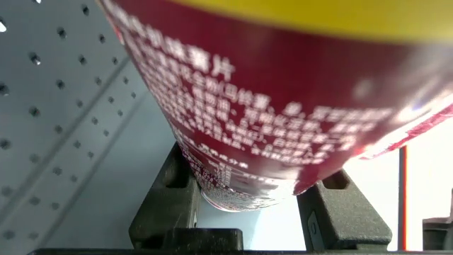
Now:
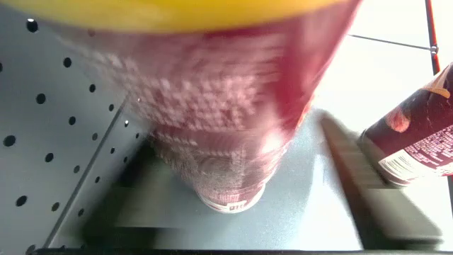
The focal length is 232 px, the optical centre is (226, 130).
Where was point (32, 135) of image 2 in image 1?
[43, 73]
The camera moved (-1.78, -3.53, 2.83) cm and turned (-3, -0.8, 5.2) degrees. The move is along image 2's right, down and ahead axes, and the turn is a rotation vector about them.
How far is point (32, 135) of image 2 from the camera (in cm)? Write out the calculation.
In image 1: (43, 73)
Lens distortion: small
Without the rotation = (43, 73) rotated by (3, 0.8, -5.2) degrees = (41, 77)
Shift in y = 77 - 135 = -58 px
Pixels from centre = 77 - 130 = -53 px
Depth = (focal length * move down - pixels from centre * move ahead) / shift = (232 * (-3.53) - (-53) * 2.83) / (-58) = (-818.96 - (-149.99)) / (-58) = -668.97 / (-58) = 11.5 cm
